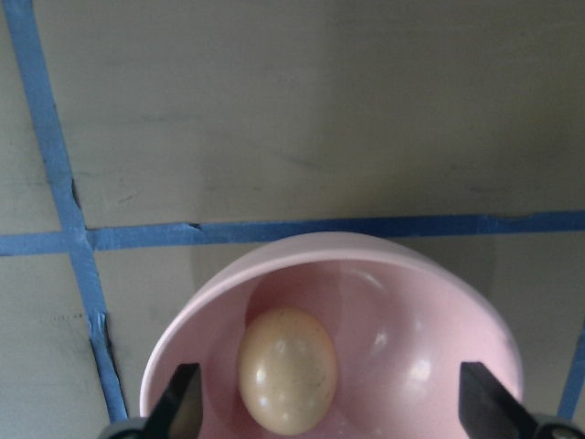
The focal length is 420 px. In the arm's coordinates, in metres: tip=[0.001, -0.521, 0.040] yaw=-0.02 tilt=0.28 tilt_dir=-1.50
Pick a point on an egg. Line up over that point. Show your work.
Egg: at (287, 357)
Going straight down, the gripper lands at: (324, 352)
Offset right in the picture ≈ -0.015 m
Offset up in the picture ≈ 0.001 m
Picture right, in the arm's axes = (cos(yaw), sin(yaw)) = (cos(-0.02), sin(-0.02)) = (1.000, -0.020)
Picture up, in the arm's axes = (-sin(yaw), cos(yaw)) = (0.020, 1.000)
Move = offset right × picture right + offset up × picture up = -0.015 × (1.000, -0.020) + 0.001 × (0.020, 1.000) = (-0.015, 0.001) m
Goal = tip + move = (0.001, -0.521) + (-0.015, 0.001) = (-0.014, -0.520) m
Distance to move = √((-0.015)² + 0.001²) = 0.015 m
Lined up to begin with (within 0.02 m)? 0.015 < 0.02, so yes
